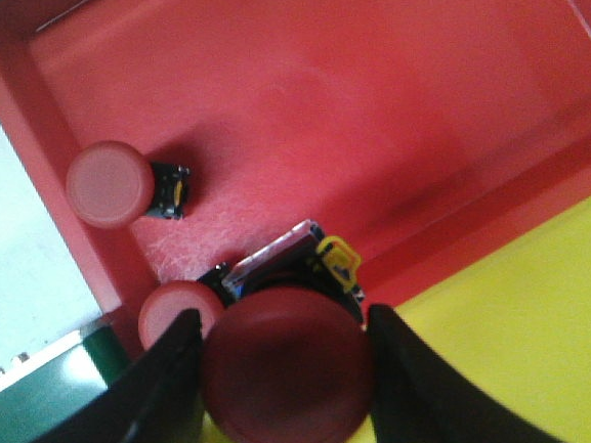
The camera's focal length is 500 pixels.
At what distance from the camera does the point at (423, 247) appear? Use a full sentence.
The point at (423, 247) has a depth from the camera of 0.275 m.
What distance is the point at (400, 142) from the camera at? Use a full sentence.
In this image, the depth of the point at (400, 142) is roughly 0.292 m.
Along the viewing direction, how far away is the point at (459, 70)? Use a full sentence.
In camera coordinates, the point at (459, 70) has a depth of 0.291 m.
